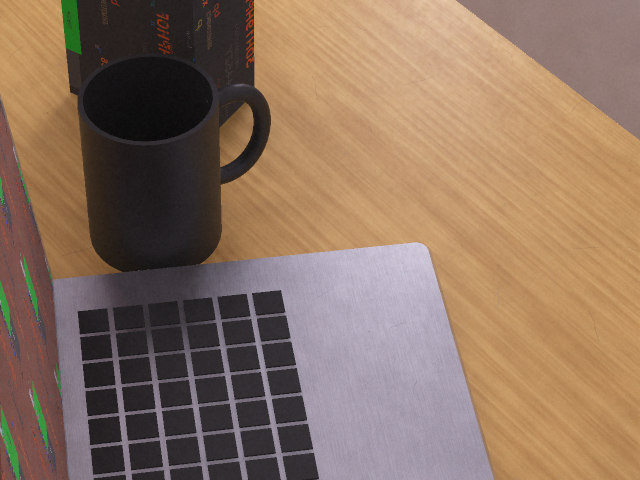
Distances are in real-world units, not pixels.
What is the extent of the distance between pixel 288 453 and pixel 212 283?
4.94 inches

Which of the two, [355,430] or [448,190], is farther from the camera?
[448,190]

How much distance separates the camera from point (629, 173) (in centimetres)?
110.0

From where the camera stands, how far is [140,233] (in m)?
1.008

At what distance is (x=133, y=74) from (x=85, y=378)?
0.175 metres

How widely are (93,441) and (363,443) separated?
137 millimetres

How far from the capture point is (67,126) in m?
1.120

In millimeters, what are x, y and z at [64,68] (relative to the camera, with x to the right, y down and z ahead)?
(-161, -108, 1158)

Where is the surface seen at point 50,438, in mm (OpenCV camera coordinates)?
(-126, 93, 861)

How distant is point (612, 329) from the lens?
1011 mm

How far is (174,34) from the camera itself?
1.054 m

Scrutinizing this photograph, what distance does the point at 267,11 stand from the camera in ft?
3.948

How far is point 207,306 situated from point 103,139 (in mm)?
108

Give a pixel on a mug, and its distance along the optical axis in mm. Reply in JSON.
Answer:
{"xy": [160, 179], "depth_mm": 980}

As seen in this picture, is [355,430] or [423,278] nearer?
[355,430]

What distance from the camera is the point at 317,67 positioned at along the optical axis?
3.819ft

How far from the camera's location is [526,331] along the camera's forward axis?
3.308 feet

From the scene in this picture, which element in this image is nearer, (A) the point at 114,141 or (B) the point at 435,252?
(A) the point at 114,141
